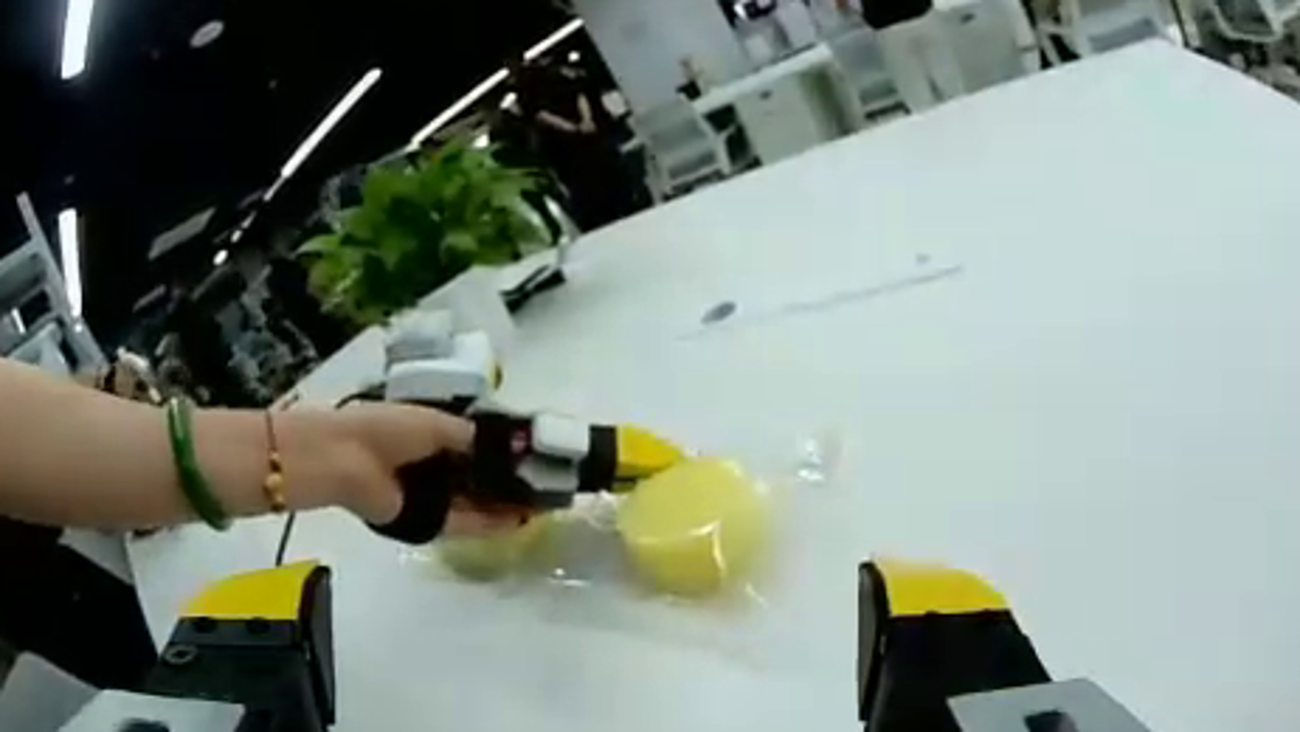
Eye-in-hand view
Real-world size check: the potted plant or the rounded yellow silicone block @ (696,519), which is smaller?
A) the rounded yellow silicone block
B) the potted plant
A
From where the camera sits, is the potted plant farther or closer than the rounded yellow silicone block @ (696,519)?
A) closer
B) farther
B
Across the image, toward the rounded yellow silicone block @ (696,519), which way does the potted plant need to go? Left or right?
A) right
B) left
A
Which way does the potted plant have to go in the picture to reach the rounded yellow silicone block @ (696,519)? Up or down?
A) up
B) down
B
